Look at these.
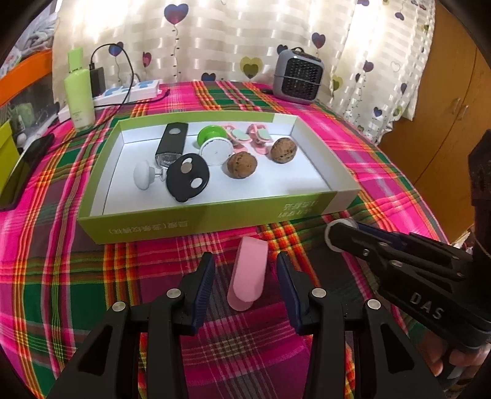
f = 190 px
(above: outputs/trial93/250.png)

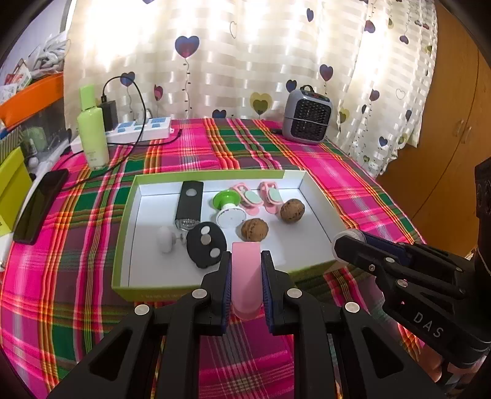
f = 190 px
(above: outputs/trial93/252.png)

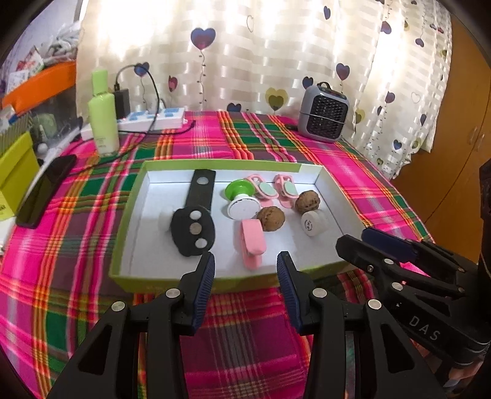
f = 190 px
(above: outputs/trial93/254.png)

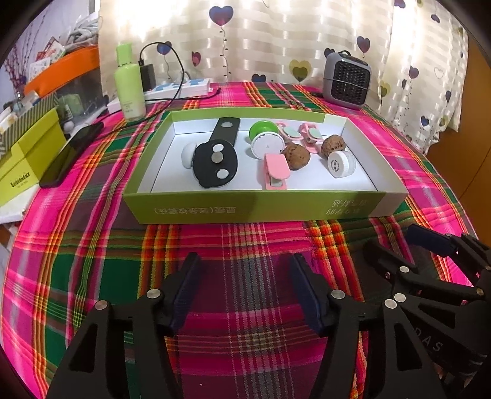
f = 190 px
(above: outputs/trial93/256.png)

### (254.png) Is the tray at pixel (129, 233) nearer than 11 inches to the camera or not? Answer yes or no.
Yes

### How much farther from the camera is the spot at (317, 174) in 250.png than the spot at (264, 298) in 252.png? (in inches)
5.0

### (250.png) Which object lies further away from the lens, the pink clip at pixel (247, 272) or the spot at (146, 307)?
pink clip at pixel (247, 272)

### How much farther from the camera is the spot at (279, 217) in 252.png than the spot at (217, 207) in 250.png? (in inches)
4.7

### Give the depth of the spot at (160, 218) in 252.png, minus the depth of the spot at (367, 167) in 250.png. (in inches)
-2.1

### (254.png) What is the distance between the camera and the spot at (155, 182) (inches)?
8.7

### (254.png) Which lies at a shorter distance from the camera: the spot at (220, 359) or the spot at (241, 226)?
spot at (220, 359)

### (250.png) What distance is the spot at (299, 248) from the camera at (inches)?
5.8

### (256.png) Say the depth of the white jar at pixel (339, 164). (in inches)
6.6

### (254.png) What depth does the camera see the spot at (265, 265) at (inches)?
6.7

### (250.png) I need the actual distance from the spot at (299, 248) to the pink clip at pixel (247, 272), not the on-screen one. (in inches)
2.3

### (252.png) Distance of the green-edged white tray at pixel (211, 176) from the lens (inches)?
9.3

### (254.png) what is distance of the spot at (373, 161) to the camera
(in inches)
30.3

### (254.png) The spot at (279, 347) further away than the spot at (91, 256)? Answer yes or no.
No

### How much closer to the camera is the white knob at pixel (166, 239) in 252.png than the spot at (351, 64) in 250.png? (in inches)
11.4

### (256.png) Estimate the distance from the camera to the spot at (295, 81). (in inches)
18.6

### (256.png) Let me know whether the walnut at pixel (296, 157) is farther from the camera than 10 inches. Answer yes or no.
No

